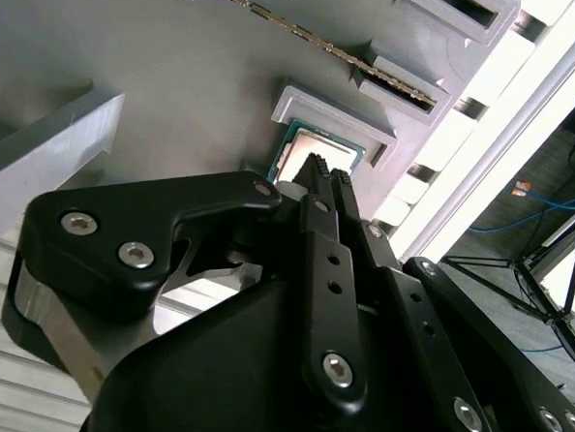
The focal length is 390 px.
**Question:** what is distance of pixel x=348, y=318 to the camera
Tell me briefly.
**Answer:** Roughly 7.9 centimeters from the viewpoint.

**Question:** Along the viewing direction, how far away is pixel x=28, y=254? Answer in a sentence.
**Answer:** That's 7.3 centimeters.

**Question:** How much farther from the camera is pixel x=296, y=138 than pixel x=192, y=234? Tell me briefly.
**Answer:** About 7.8 centimeters.

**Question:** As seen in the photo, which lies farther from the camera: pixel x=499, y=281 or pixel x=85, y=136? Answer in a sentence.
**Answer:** Pixel x=499, y=281 sits farther back.

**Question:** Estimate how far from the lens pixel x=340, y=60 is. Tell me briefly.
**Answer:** Depth: 16.8 centimeters.

